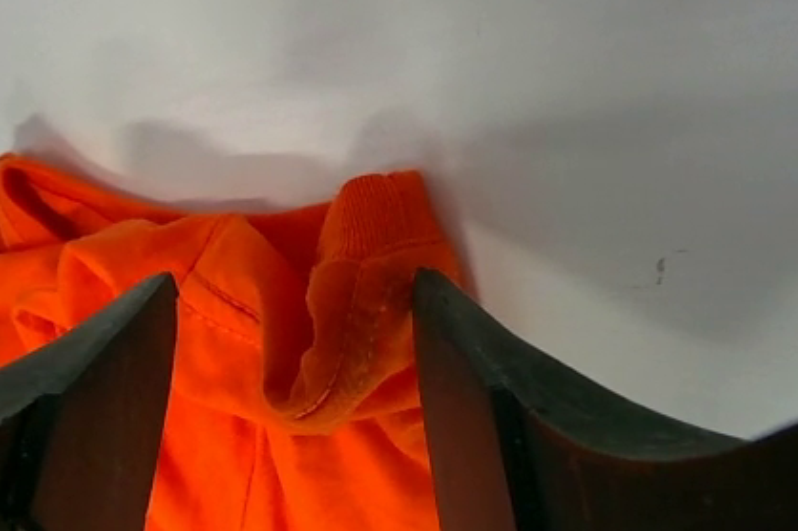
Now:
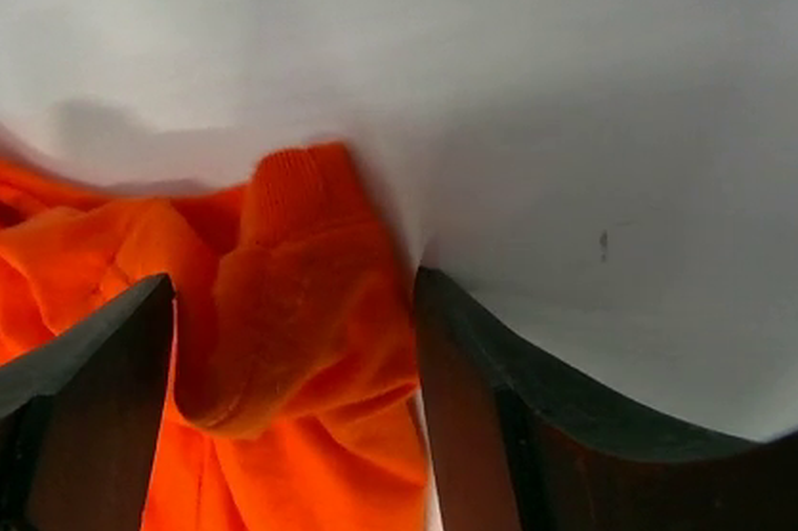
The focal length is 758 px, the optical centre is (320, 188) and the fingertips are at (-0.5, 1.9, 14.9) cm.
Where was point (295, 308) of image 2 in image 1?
[379, 315]
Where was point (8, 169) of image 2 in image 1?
[69, 182]
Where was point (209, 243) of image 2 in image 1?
[285, 256]
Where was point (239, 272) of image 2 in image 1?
[330, 280]
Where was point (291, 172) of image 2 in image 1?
[374, 195]
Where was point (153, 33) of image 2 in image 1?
[230, 63]
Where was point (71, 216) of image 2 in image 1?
[149, 227]
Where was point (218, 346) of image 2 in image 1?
[311, 347]
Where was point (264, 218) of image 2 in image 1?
[349, 234]
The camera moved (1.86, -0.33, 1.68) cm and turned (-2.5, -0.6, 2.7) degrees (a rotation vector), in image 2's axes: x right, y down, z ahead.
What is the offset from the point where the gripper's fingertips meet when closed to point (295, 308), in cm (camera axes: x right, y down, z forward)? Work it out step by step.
Same point in image 1: (379, 315)
Lens distortion: small
Without the rotation = (379, 315) rotated by (2.5, 0.6, -2.7) degrees = (392, 278)
Shift in x = 392 - 295 = 97 px
Pixels from centre = 392 - 320 = 72 px
Depth = (focal length · move right - pixels from centre · move ahead) / shift = (758 · 1.86 - 72 · 1.68) / 97 = (1409.88 - 120.96) / 97 = 1288.92 / 97 = 13.3 cm
Right of the camera = (x - centre x) · depth / focal length = (295 - 320) · 13.3 / 758 = -0.4 cm
Down from the camera = (y - centre y) · depth / focal length = (308 - 188) · 13.3 / 758 = 2.1 cm
From the fingertips = (right, down, depth) - fingertips = (-0.4, 2.1, 13.3) - (-0.5, 1.9, 14.9) = (0.1, 0.2, -1.6) cm
If I closed now, would that point be between the fingertips? maybe
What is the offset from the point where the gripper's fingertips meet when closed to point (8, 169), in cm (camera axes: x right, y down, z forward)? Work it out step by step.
Same point in image 1: (69, 182)
Lens distortion: small
Without the rotation = (69, 182) rotated by (2.5, 0.6, -2.7) degrees = (77, 161)
Shift in x = 77 - 8 = 69 px
Pixels from centre = 77 - 320 = -243 px
Depth = (focal length · move right - pixels from centre · move ahead) / shift = (758 · 1.86 - (-243) · 1.68) / 69 = (1409.88 - (-408.24)) / 69 = 1818.12 / 69 = 26.3 cm
Right of the camera = (x - centre x) · depth / focal length = (8 - 320) · 26.3 / 758 = -10.8 cm
Down from the camera = (y - centre y) · depth / focal length = (169 - 188) · 26.3 / 758 = -0.7 cm
From the fingertips = (right, down, depth) - fingertips = (-10.8, -0.7, 26.3) - (-0.5, 1.9, 14.9) = (-10.3, -2.6, 11.4) cm
If I closed now, would that point be between the fingertips? no
